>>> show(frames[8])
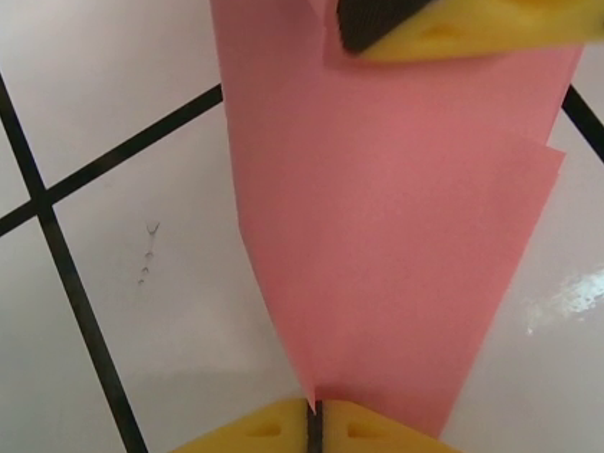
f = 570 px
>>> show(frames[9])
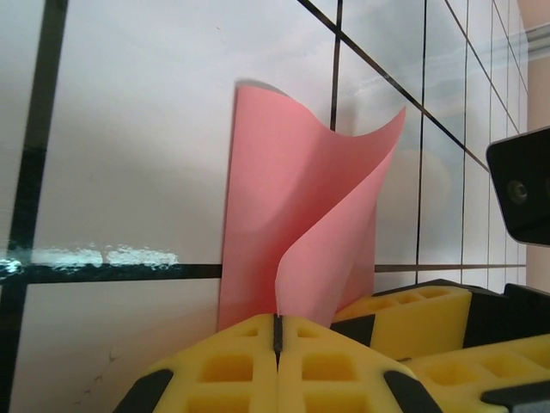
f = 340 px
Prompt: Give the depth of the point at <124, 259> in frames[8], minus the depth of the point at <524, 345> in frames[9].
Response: 2.4 cm

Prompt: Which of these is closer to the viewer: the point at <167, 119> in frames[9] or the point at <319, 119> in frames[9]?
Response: the point at <167, 119> in frames[9]

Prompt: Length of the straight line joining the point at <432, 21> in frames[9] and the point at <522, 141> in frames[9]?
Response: ~15.3 cm

